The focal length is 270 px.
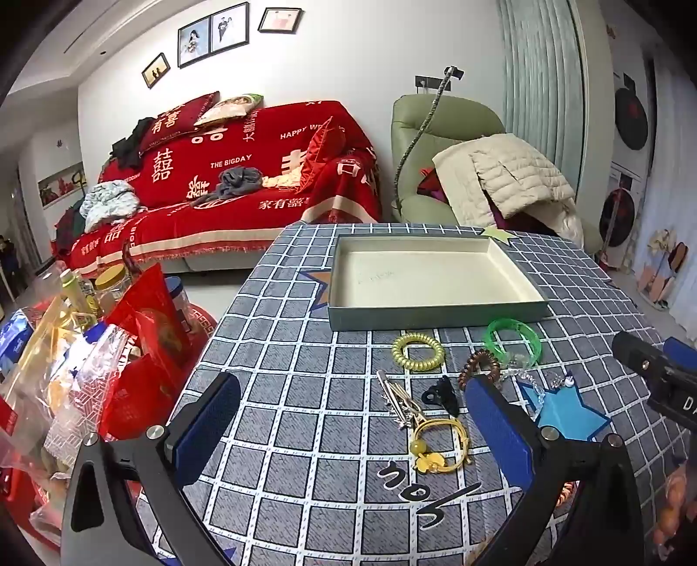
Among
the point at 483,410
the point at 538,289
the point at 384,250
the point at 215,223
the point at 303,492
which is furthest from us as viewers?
the point at 215,223

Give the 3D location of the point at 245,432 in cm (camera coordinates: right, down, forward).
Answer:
(-9.5, 12.0, 20.6)

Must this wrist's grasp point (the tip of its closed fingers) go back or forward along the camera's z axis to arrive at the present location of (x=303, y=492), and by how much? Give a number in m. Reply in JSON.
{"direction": "forward", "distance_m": 0.034}

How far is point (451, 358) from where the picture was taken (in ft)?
0.891

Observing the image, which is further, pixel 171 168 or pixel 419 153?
pixel 171 168

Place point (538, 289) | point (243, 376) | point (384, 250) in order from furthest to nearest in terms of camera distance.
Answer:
point (384, 250) > point (538, 289) > point (243, 376)

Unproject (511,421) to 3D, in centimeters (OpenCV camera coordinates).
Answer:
(5.2, 4.0, 7.0)

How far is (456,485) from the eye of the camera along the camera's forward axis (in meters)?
0.161

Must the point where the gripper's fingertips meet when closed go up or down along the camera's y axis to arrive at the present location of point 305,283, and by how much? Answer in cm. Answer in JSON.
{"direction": "up", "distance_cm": 5.6}

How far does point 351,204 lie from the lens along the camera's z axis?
3.331 feet

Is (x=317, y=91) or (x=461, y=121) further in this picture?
(x=317, y=91)

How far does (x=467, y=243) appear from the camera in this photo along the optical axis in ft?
1.521

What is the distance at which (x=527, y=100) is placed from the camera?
1.046 metres

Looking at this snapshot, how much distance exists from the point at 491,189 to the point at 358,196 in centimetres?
50.9

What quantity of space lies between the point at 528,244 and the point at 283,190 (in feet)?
3.758

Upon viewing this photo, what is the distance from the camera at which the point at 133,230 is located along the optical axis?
1176mm

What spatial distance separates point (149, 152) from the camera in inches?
56.40

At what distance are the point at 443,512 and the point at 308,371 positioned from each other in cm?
18.6

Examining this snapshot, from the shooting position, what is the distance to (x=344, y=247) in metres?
0.470

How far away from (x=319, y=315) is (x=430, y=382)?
0.160m

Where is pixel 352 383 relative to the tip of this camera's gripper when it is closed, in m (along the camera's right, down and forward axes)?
(0.001, 0.049, 0.122)

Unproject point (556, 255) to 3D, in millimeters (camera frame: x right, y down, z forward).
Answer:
(462, -95, 472)

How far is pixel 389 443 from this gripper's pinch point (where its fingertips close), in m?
0.115

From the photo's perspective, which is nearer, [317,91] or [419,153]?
[419,153]

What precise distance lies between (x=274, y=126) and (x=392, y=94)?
0.820 meters

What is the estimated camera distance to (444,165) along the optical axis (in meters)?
0.884

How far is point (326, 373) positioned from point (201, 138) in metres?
1.948
